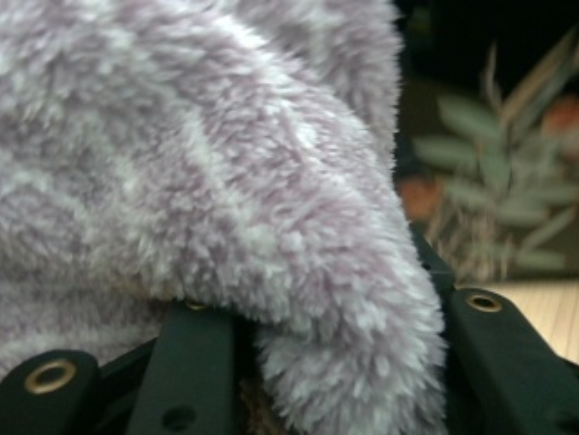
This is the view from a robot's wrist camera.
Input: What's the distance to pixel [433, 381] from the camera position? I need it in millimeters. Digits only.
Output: 63
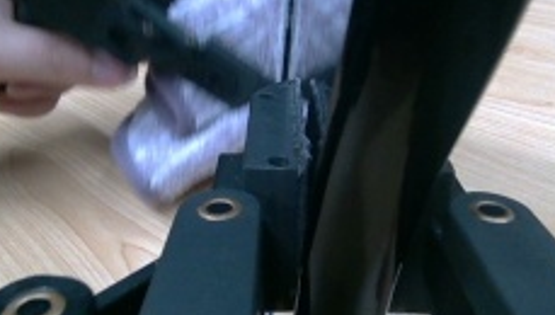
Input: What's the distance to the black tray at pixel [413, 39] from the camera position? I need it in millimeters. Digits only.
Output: 51
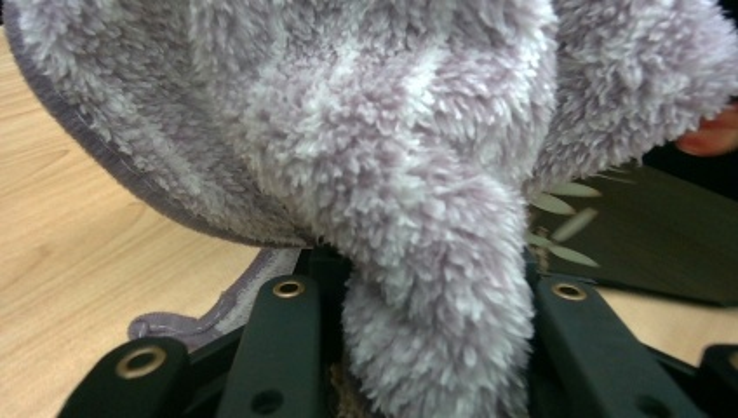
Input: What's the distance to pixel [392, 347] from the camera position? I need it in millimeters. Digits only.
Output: 65
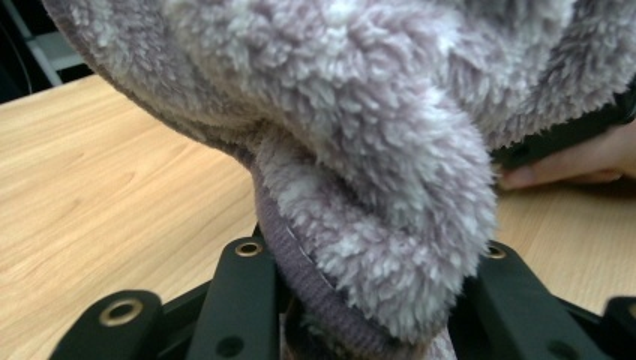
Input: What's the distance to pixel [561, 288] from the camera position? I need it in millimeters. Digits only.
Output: 180
